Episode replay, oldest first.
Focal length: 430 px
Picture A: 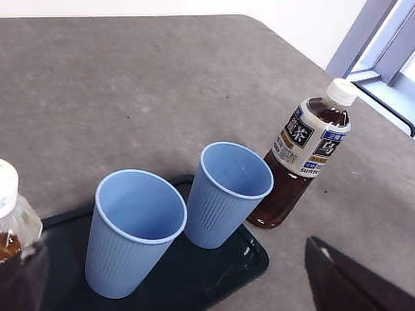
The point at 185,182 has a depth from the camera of 58.0 cm.
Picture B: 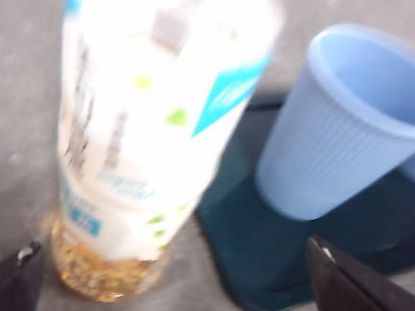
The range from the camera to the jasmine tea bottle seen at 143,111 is 11.7 cm.
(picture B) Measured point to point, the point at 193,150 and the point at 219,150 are 1.8 cm apart.
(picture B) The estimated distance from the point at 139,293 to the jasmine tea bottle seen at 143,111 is 15.2 cm.
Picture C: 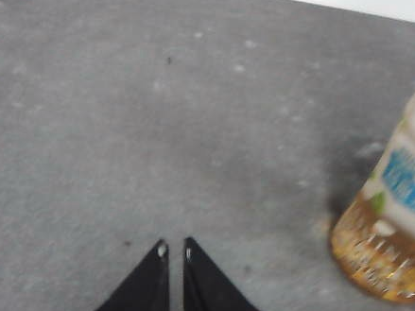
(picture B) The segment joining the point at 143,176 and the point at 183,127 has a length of 2.6 cm.
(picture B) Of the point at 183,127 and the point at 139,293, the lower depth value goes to the point at 183,127.
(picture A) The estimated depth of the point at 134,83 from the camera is 71.1 cm.
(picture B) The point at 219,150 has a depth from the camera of 15.0 cm.
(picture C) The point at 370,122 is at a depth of 42.7 cm.
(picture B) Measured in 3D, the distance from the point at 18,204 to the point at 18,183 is 1.5 cm.
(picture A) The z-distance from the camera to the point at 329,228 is 62.6 cm.
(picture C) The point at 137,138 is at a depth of 33.6 cm.
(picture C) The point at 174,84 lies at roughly 41.1 cm from the camera.
